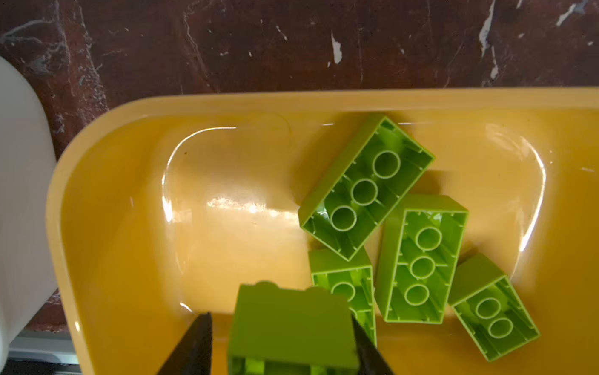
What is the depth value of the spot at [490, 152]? The spot at [490, 152] is at a depth of 16.3 cm.
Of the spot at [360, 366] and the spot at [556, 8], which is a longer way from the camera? Measured from the camera, the farther of the spot at [360, 366] and the spot at [556, 8] is the spot at [556, 8].
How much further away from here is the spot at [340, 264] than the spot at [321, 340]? The range offset of the spot at [340, 264] beyond the spot at [321, 340] is 7.5 cm.
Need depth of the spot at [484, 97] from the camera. Looking through the camera, the spot at [484, 97] is about 9.0 cm away.
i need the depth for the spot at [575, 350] The spot at [575, 350] sits 16.3 cm from the camera.
